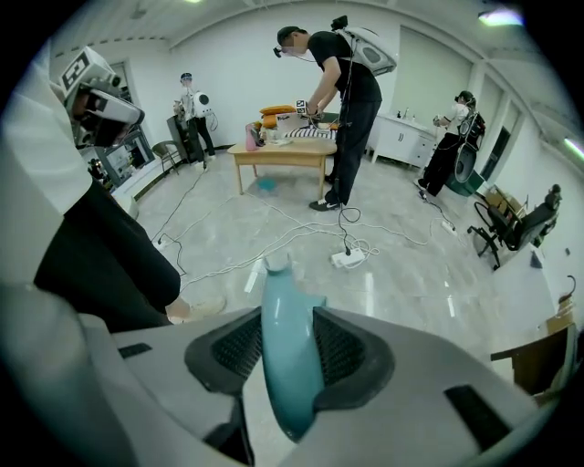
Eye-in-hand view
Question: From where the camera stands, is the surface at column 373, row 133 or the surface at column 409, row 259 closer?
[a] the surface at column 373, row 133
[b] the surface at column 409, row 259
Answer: [b]

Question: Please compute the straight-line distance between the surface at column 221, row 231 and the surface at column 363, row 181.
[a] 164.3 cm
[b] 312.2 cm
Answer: [a]

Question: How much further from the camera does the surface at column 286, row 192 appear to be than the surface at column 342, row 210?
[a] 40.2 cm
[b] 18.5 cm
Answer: [b]

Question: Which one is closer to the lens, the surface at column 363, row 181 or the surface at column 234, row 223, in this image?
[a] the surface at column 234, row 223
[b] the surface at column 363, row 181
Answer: [a]

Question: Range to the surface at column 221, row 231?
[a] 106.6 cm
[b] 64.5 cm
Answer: [a]

